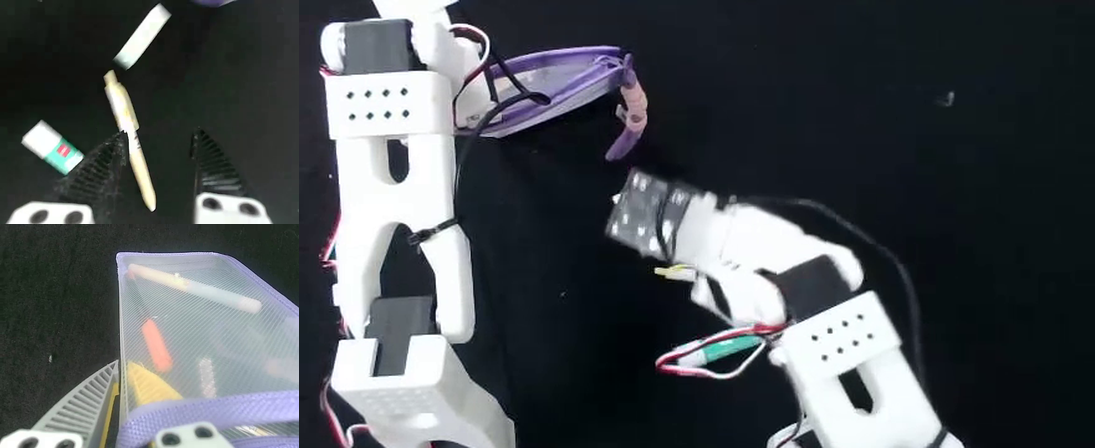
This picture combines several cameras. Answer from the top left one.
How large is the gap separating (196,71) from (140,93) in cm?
7.3

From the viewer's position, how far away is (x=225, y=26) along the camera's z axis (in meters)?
0.26

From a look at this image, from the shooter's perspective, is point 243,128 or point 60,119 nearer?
point 60,119

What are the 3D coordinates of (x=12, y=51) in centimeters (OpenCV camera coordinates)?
(-12.3, -5.3, 18.4)

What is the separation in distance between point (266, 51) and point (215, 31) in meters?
0.09

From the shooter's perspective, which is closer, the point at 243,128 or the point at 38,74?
the point at 38,74

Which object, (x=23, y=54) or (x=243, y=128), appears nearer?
(x=23, y=54)

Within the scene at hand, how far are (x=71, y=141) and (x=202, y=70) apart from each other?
0.16 meters

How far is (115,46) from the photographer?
0.21 metres

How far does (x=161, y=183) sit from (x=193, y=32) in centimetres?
17.7

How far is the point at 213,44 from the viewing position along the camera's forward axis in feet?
0.84

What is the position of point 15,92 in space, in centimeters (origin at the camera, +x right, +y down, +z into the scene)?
(-12.1, -1.7, 18.5)

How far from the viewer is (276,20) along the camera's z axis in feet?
1.00

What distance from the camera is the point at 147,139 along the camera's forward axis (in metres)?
0.23

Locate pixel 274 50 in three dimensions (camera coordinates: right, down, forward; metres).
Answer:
(0.172, -0.087, 0.300)

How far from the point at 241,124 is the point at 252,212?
212 millimetres

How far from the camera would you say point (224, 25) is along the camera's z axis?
262 mm

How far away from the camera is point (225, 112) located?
26.2cm

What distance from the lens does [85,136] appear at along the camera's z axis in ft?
0.67

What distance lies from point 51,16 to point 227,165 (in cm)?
19.6

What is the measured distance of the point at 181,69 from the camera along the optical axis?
23.9 centimetres
